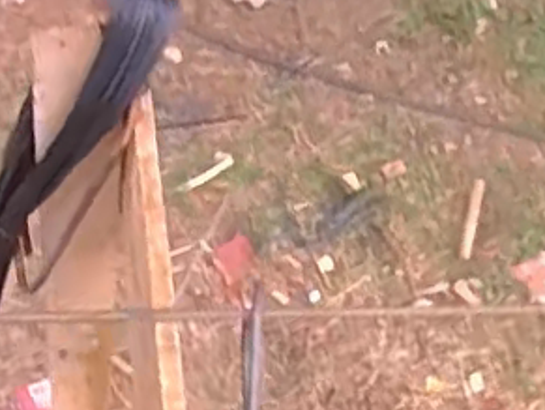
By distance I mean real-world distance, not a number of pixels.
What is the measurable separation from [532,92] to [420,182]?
289 millimetres

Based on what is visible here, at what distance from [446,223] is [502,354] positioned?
0.235 m

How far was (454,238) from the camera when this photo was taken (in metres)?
1.675

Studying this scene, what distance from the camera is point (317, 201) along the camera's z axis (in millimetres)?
1690

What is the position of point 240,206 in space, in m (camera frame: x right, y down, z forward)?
(-0.051, 0.004, 1.681)

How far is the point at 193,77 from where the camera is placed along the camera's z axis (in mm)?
1809

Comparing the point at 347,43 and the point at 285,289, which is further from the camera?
the point at 347,43

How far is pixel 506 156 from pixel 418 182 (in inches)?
6.31

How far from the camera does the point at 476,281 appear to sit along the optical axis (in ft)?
5.368

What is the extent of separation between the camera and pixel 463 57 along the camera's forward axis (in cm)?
190.0

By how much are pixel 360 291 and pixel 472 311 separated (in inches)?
6.76

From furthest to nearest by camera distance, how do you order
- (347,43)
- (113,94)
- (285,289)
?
(347,43) > (285,289) > (113,94)

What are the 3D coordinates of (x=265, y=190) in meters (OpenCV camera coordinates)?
(-0.012, -0.022, 1.694)

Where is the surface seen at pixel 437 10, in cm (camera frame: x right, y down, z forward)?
(29.3, -34.4, 195.7)

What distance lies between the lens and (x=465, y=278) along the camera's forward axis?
1.636 meters

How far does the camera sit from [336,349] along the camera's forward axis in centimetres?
156.4

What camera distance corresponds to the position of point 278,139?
1.737 m

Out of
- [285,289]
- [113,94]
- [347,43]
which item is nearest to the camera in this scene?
[113,94]

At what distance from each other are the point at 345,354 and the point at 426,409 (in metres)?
0.141

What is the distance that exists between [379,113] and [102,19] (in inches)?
48.31

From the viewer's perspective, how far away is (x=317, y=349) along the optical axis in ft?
5.116
